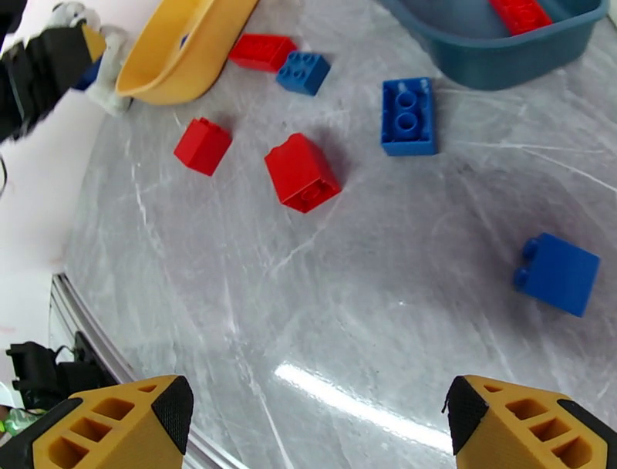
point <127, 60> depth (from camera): 32 cm
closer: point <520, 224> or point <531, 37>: point <531, 37>
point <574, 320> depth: 14 cm
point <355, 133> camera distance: 22 cm
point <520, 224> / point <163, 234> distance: 31 cm
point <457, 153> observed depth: 19 cm
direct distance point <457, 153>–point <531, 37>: 9 cm
